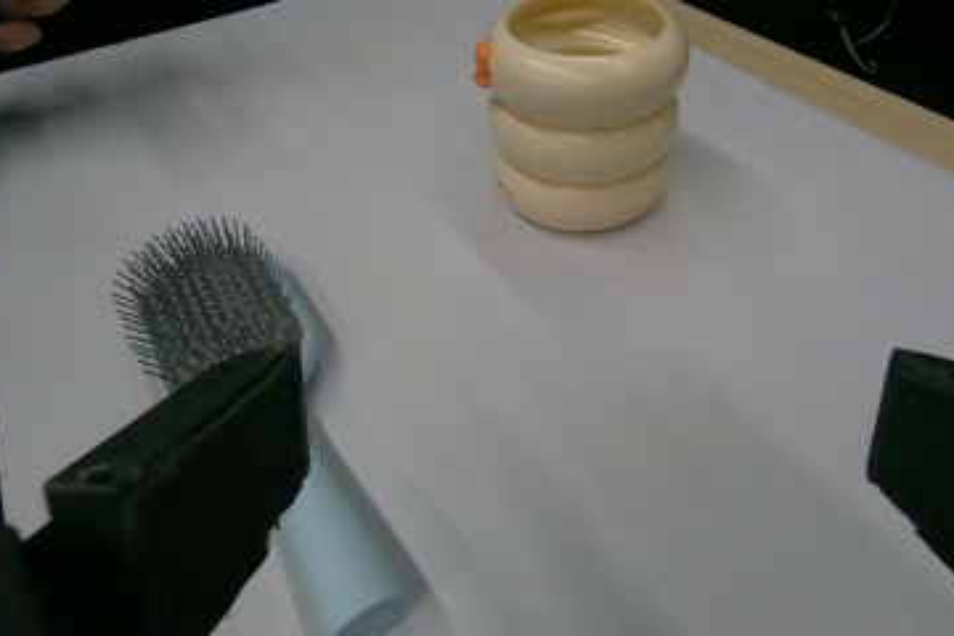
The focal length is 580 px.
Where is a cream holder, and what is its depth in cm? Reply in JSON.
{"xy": [581, 59], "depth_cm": 25.6}
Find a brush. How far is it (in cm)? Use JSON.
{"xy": [213, 303], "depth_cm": 26.3}
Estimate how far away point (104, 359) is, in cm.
28.4
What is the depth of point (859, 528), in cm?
21.8
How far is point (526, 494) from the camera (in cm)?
23.2
